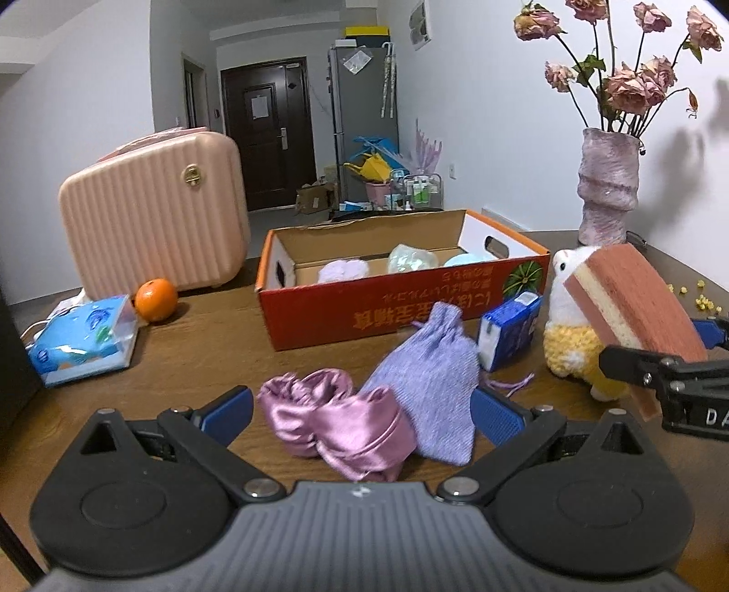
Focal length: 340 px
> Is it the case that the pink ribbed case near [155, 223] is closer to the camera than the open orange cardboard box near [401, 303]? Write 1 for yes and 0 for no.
0
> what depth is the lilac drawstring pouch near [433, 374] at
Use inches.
9.3 in.
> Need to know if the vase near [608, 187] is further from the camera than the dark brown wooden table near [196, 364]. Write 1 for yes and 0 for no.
1
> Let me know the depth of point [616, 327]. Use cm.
14.6 cm.
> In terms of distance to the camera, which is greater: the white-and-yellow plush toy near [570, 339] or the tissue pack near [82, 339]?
The tissue pack.
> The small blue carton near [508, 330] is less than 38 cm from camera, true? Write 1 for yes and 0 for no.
1
